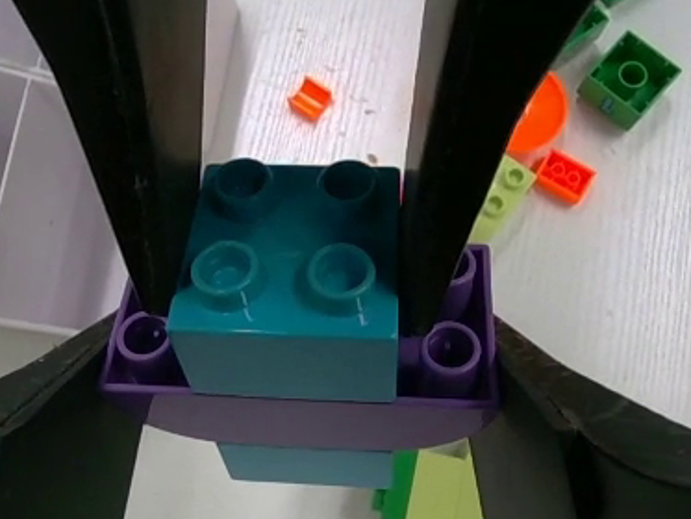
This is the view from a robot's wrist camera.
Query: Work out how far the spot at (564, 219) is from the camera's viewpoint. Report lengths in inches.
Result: Depth: 13.6 inches.
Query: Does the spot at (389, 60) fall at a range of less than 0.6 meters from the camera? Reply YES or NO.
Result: YES
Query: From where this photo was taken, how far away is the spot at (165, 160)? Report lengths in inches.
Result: About 3.6 inches from the camera.
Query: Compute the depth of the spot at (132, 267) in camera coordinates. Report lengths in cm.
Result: That's 9.8 centimeters.
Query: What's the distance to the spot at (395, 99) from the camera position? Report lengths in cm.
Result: Estimated at 36.1 centimeters.
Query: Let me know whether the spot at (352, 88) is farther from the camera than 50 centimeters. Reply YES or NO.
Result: NO
